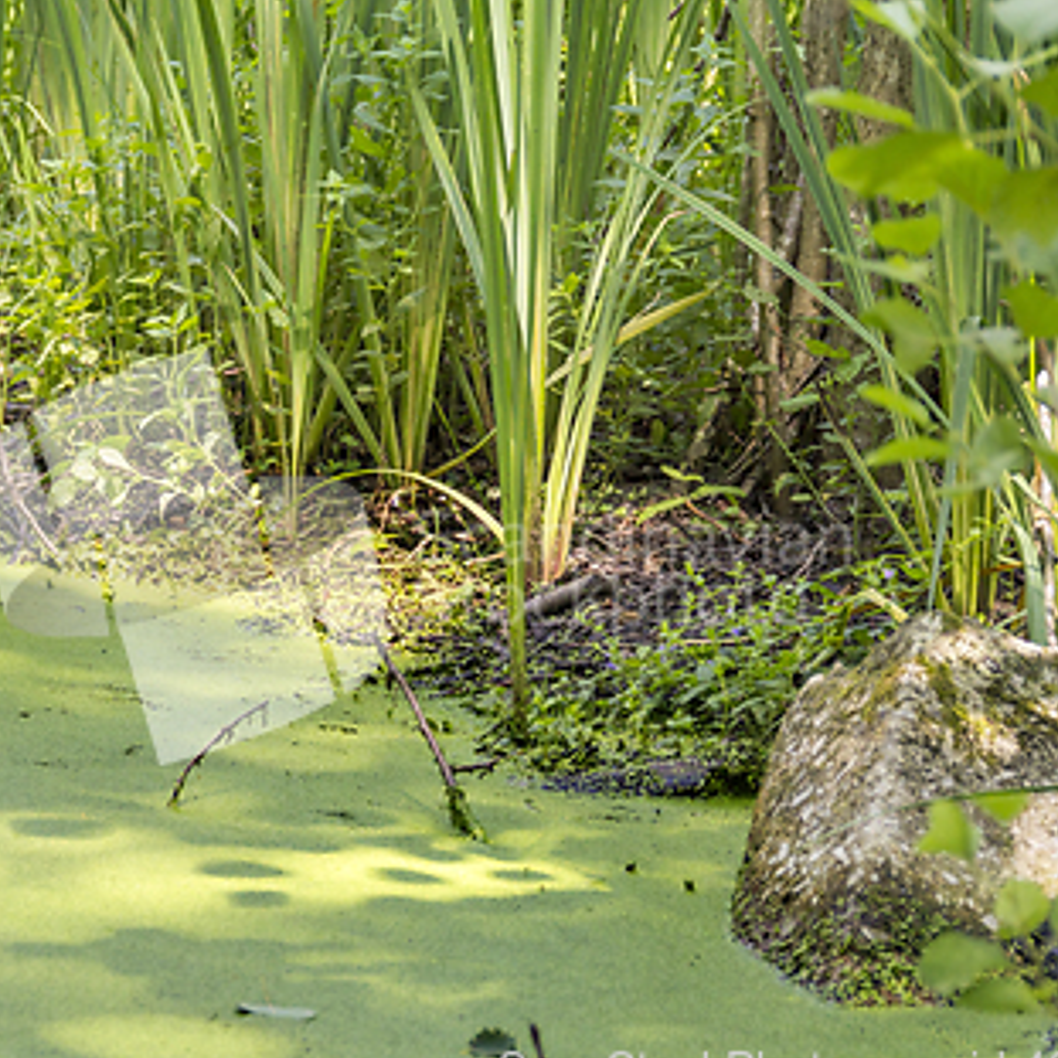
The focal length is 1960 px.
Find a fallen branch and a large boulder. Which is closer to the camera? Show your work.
Fallen branch: at (440, 756), depth ≈ 243.3 cm
Large boulder: at (910, 760), depth ≈ 220.7 cm
Compare the depths: 220.7 < 243.3
Answer: large boulder
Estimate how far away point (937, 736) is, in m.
2.23
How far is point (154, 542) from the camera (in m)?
3.38
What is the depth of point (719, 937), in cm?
215.7
